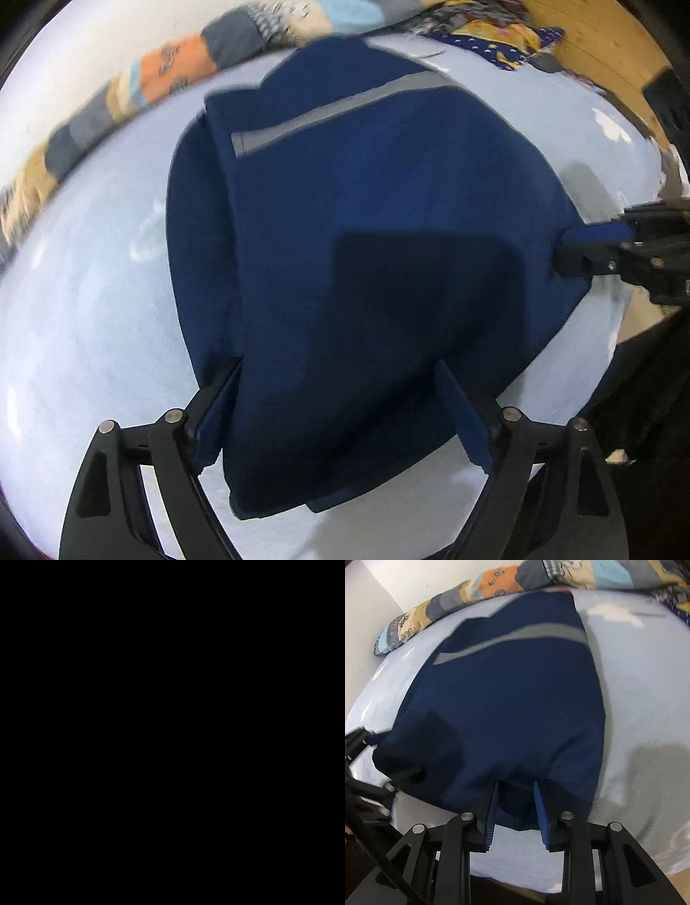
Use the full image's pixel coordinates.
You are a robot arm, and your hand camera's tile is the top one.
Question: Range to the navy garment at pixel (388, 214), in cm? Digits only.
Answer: 12.9

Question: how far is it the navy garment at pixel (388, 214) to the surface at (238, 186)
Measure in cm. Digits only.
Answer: 8.5

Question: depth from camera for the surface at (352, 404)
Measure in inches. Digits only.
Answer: 3.9

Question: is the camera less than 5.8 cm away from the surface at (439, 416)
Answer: No.

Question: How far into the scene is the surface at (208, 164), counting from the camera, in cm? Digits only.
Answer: 15.1

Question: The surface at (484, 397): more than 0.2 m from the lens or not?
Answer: No.

